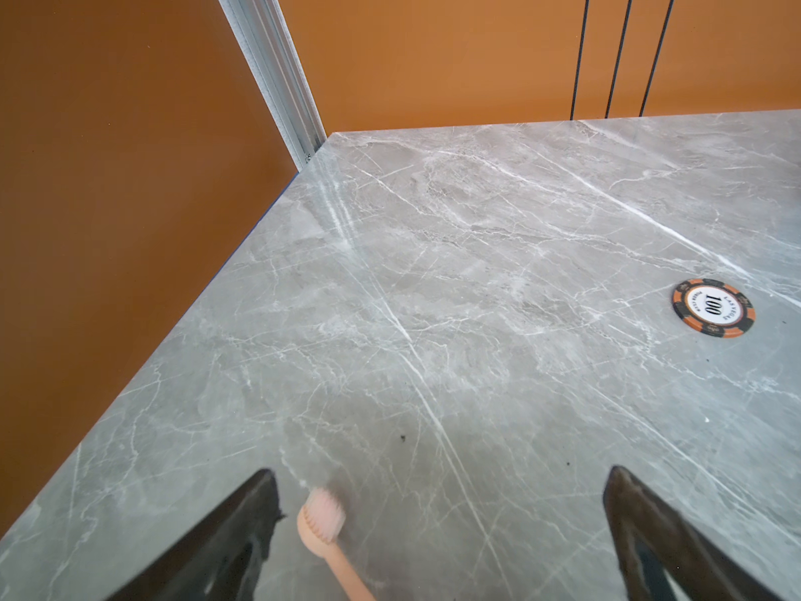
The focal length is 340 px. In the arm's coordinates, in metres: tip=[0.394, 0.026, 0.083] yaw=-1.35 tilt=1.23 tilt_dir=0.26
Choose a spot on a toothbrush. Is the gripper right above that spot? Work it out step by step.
Toothbrush: pixel (321, 518)
Where the gripper would land: (461, 537)
Error right in the picture ≈ -0.058 m
Error up in the picture ≈ 0.005 m
Picture right, in the arm's axes = (cos(yaw), sin(yaw)) = (cos(-1.35), sin(-1.35)) = (0.219, -0.976)
Picture up, in the arm's axes = (-sin(yaw), cos(yaw)) = (0.976, 0.219)
Move = error right × picture right + error up × picture up = -0.058 × (0.219, -0.976) + 0.005 × (0.976, 0.219) = (-0.008, 0.058) m
Target = tip + move = (0.394, 0.026) + (-0.008, 0.058) = (0.386, 0.084) m
Distance to move = √((-0.008)² + 0.058²) = 0.059 m
Lined up (within 0.02 m)? 0.059 ≥ 0.02, so no
